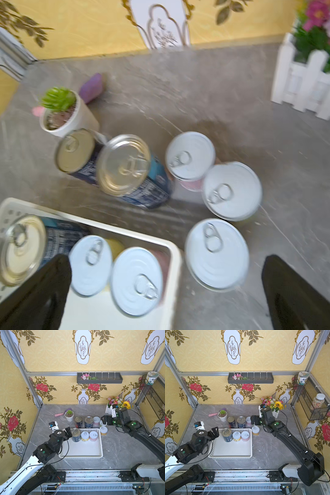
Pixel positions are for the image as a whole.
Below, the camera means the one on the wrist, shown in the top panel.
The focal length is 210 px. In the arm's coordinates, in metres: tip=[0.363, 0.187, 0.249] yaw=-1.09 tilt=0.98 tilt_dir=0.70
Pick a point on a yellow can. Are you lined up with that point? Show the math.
Yellow can: at (216, 253)
Spot straight below the gripper: (210, 264)
Gap right in the image ≈ 0.009 m
Gap up in the image ≈ 0.010 m
Image right, in the arm's axes = (cos(yaw), sin(yaw)) = (cos(-1.09), sin(-1.09)) = (0.462, -0.887)
Image up, in the arm's axes = (-sin(yaw), cos(yaw)) = (0.887, 0.462)
Move = gap right × image right + gap up × image up = 0.009 × (0.462, -0.887) + 0.010 × (0.887, 0.462) = (0.013, -0.003) m
Goal = tip + move = (0.363, 0.187) + (0.013, -0.003) = (0.376, 0.184) m
Distance to move = √(0.013² + (-0.003)²) = 0.013 m
Lined up (within 0.02 m)? 0.013 < 0.02, so yes
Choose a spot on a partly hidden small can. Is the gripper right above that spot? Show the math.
Partly hidden small can: at (232, 190)
Spot straight below the gripper: (210, 264)
Gap right in the image ≈ 0.038 m
Gap up in the image ≈ 0.082 m
Image right, in the arm's axes = (cos(yaw), sin(yaw)) = (cos(-1.09), sin(-1.09)) = (0.462, -0.887)
Image up, in the arm's axes = (-sin(yaw), cos(yaw)) = (0.887, 0.462)
Move = gap right × image right + gap up × image up = 0.038 × (0.462, -0.887) + 0.082 × (0.887, 0.462) = (0.090, 0.004) m
Goal = tip + move = (0.363, 0.187) + (0.090, 0.004) = (0.453, 0.191) m
Distance to move = √(0.090² + 0.004²) = 0.090 m
Lined up (within 0.02 m)? 0.090 ≥ 0.02, so no
